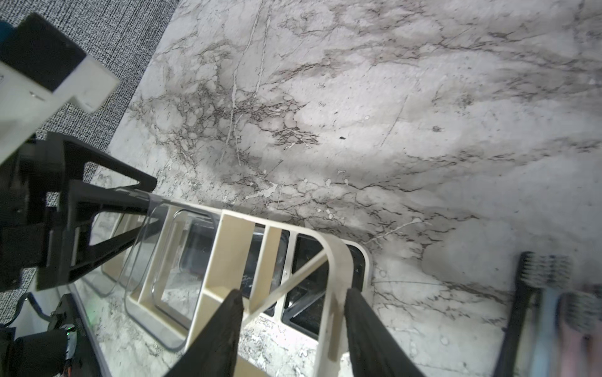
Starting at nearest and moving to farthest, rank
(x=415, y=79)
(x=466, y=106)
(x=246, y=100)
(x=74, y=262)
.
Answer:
(x=74, y=262) → (x=466, y=106) → (x=415, y=79) → (x=246, y=100)

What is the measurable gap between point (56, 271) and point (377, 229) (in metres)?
0.23

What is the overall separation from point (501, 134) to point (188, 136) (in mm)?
420

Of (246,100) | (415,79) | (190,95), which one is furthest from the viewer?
(190,95)

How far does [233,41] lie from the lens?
15.84 inches

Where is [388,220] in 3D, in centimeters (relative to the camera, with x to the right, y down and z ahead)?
(8.7, 3.1, 19.0)

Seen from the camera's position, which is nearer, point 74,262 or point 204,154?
point 74,262

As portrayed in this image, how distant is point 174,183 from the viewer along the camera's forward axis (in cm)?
36.1

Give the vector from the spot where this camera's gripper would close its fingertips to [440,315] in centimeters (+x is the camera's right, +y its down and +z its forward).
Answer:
(10.9, 4.1, 6.0)

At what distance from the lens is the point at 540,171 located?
15.2 centimetres

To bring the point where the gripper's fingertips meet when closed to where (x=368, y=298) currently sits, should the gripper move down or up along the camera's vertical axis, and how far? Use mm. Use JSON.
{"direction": "down", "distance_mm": 41}

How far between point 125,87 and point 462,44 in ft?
2.35

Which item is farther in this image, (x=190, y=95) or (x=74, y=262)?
(x=190, y=95)

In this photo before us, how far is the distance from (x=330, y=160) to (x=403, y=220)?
9.2 cm

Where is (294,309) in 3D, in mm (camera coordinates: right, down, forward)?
(1, 111, 198)

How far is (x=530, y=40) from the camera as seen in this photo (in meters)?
0.18

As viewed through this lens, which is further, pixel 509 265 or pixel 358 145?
pixel 358 145

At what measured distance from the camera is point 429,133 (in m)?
0.19

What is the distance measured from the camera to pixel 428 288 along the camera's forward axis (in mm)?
163

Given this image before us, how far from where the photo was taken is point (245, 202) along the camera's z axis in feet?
0.90

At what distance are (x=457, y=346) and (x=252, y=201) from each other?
225 mm

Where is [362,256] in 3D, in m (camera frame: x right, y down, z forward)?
(0.061, 0.060, 0.185)

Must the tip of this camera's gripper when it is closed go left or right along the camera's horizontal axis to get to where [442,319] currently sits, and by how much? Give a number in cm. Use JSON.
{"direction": "right", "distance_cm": 10.9}

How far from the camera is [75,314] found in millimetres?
374

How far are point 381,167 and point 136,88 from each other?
2.153ft

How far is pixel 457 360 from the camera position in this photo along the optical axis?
0.14 m

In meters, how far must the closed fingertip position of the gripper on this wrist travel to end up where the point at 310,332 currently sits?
0.12
